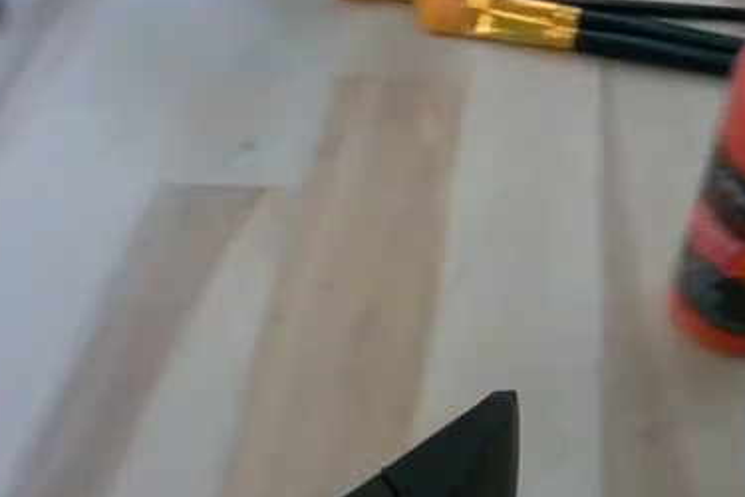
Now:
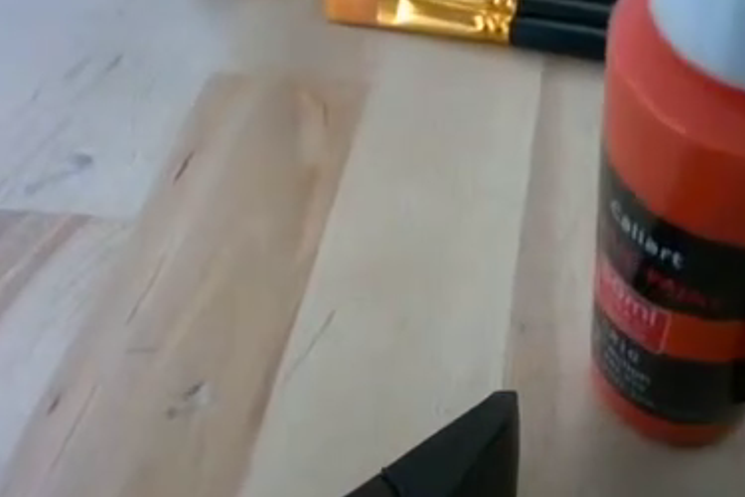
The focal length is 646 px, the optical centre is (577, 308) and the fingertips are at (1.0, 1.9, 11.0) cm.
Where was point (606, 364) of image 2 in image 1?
[687, 289]
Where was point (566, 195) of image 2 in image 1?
[629, 170]
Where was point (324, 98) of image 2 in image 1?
[432, 96]
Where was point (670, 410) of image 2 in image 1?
[734, 324]
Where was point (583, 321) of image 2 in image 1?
[662, 260]
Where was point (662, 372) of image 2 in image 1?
[733, 292]
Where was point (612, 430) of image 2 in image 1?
[685, 341]
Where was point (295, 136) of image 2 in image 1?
[414, 126]
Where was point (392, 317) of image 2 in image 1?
[514, 260]
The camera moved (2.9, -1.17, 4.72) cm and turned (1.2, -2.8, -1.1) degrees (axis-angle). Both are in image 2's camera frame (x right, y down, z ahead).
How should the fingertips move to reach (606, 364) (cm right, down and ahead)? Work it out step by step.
Same point in image 1: (687, 289)
Lens distortion: small
Without the rotation = (687, 289) rotated by (-1.2, 2.8, 1.1) degrees = (720, 305)
Parallax in x = 720 - 606 = 114 px
Pixels from centre = 720 - 577 = 143 px
Depth = (focal length × move right - pixels from centre × move ahead) / parallax = (646 × 2.9 - 143 × 4.72) / 114 = (1873.4 - 674.96) / 114 = 1198.44 / 114 = 10.5 cm
Right of the camera = (x - centre x) × depth / focal length = (606 - 577) × 10.5 / 646 = 0.5 cm
Down from the camera = (y - centre y) × depth / focal length = (364 - 308) × 10.5 / 646 = 0.9 cm
Offset = (right, down, depth) - fingertips = (0.5, 0.9, 10.5) - (1.0, 1.9, 11.0) = (-0.5, -1.0, -0.5) cm
Between the fingers? maybe
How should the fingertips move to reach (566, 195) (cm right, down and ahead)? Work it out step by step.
Same point in image 1: (629, 170)
Lens distortion: small
Without the rotation = (629, 170) rotated by (-1.2, 2.8, 1.1) degrees = (663, 185)
Parallax in x = 663 - 566 = 97 px
Pixels from centre = 663 - 577 = 86 px
Depth = (focal length × move right - pixels from centre × move ahead) / parallax = (646 × 2.9 - 86 × 4.72) / 97 = (1873.4 - 405.92) / 97 = 1467.48 / 97 = 15.1 cm
Right of the camera = (x - centre x) × depth / focal length = (566 - 577) × 15.1 / 646 = -0.3 cm
Down from the camera = (y - centre y) × depth / focal length = (195 - 308) × 15.1 / 646 = -2.6 cm
Offset = (right, down, depth) - fingertips = (-0.3, -2.6, 15.1) - (1.0, 1.9, 11.0) = (-1.3, -4.5, 4.1) cm
Between the fingers? no
